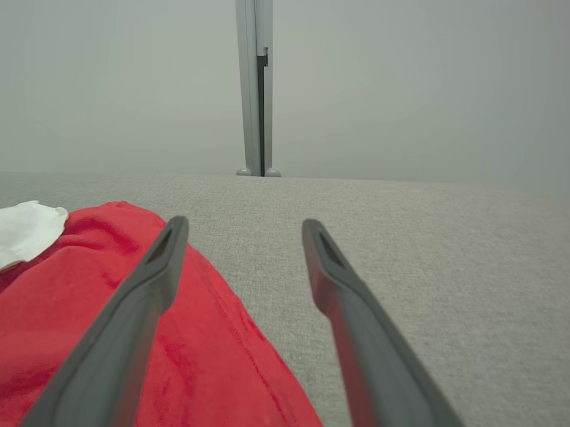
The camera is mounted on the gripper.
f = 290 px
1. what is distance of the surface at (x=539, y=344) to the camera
~7.7 inches
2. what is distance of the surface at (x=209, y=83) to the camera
~23.1 inches
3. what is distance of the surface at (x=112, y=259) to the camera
~8.3 inches
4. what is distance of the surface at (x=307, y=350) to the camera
~7.2 inches
